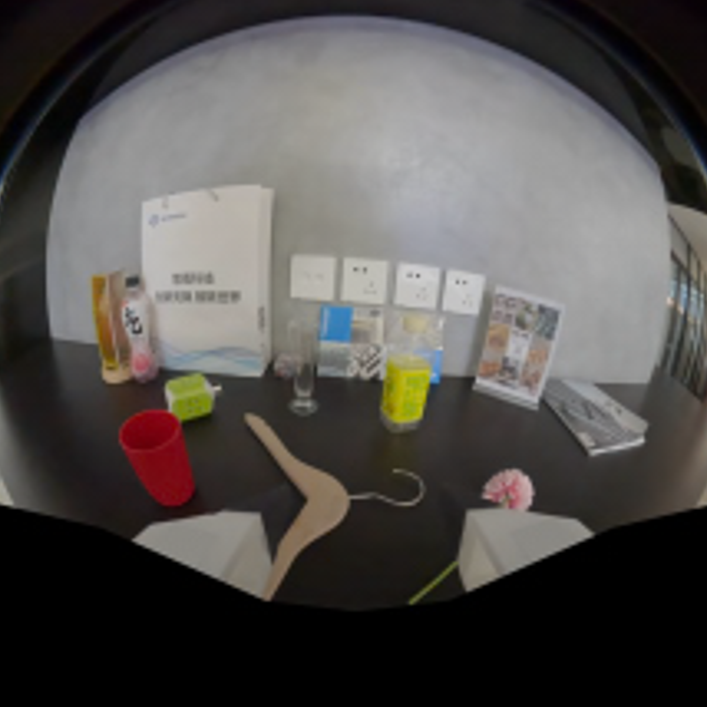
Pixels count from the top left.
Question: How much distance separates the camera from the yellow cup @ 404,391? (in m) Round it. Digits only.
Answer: 0.39

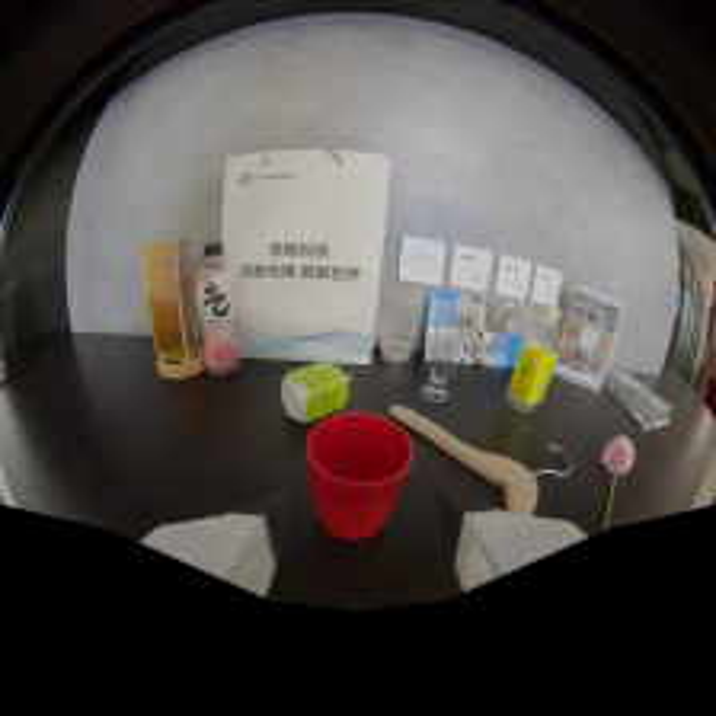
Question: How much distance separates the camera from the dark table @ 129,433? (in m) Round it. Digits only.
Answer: 0.26

